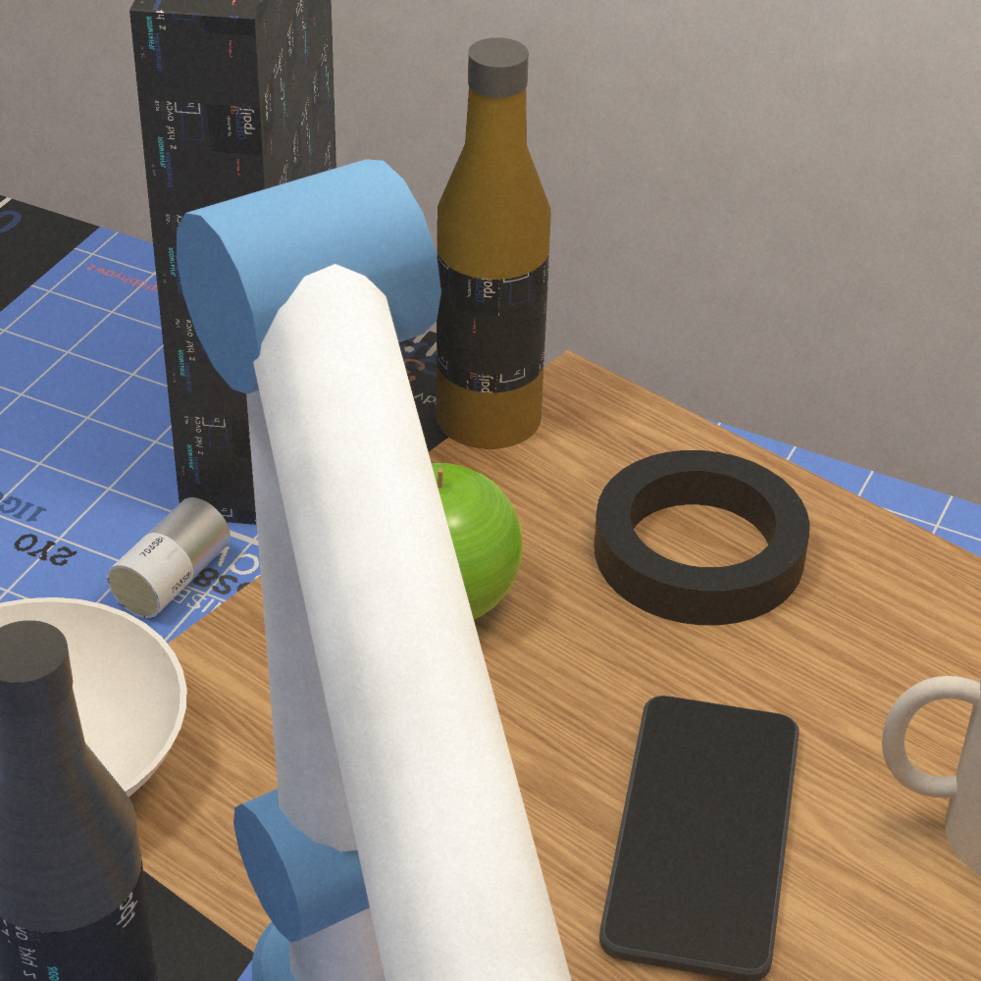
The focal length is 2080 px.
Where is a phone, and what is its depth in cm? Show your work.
Location: (702, 840)
Edge pixels: (621, 824), (785, 851)
Size in pixels = √((785 - 621)² + (851 - 824)²) = 166 px
Physical size ≈ 7.4 cm
Distance from the camera = focal length · physical size / size in pixels = 2080 · 7.4 / 166 = 92.7 cm
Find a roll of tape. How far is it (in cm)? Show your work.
Location: (697, 585)
Edge pixels: (596, 527), (806, 548)
Size in pixels = √((806 - 596)² + (548 - 527)²) = 211 px
Physical size ≈ 10.9 cm
Distance from the camera = focal length · physical size / size in pixels = 2080 · 10.9 / 211 = 107.5 cm
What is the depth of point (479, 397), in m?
1.138
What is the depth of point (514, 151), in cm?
105.5
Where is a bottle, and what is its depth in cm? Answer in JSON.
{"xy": [492, 263], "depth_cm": 107.9}
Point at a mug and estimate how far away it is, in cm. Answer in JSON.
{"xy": [944, 787], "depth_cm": 94.0}
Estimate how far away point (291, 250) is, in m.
0.608
